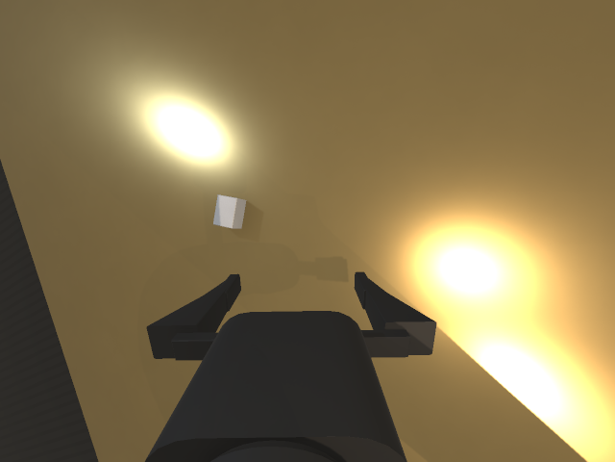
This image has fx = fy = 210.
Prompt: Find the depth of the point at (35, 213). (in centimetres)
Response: Around 32.3 centimetres.

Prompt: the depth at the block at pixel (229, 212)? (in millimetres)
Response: Around 223 millimetres.

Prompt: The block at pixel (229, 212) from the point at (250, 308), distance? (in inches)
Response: Around 4.3 inches.

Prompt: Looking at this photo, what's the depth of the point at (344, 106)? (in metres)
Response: Around 0.214 metres.

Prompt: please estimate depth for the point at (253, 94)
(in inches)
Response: Around 9.3 inches.

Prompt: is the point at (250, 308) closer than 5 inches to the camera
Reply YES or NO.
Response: NO.

